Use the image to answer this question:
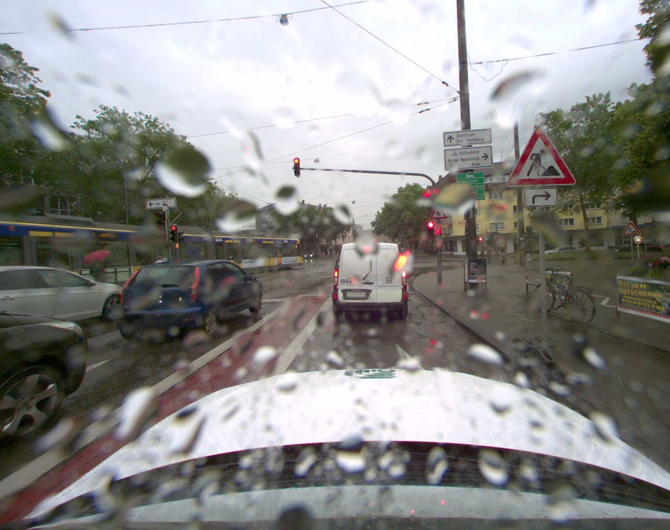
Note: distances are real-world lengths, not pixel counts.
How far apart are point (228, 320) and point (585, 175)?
127 feet

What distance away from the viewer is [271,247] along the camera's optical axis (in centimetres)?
2832

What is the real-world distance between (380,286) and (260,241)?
21494mm

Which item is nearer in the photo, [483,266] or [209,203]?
[483,266]

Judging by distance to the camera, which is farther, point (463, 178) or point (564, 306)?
point (463, 178)

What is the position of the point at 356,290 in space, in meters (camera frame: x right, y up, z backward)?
(0.51, -0.56, -6.99)

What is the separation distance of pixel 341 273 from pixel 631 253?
35584mm

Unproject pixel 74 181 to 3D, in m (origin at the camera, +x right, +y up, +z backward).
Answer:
(-30.77, 9.96, -40.39)

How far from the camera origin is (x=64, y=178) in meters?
39.7

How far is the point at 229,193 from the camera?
261 feet

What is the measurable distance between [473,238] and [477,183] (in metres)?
1.98

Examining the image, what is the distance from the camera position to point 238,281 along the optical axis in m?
7.39

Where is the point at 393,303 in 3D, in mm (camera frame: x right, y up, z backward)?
(1308, -834, -6828)

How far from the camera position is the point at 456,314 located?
22.8 ft

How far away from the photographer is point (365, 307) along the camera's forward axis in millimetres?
6897

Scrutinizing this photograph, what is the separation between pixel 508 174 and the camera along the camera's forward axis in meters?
3.60

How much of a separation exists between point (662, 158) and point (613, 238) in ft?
143

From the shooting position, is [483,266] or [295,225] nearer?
[483,266]

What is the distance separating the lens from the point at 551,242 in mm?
49263

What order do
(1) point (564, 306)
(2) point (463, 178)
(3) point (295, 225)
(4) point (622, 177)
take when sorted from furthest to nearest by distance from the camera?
1. (3) point (295, 225)
2. (4) point (622, 177)
3. (2) point (463, 178)
4. (1) point (564, 306)

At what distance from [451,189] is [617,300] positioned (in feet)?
23.0

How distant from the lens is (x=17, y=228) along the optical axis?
12.0 meters

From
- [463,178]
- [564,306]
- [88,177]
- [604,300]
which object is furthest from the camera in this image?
[88,177]
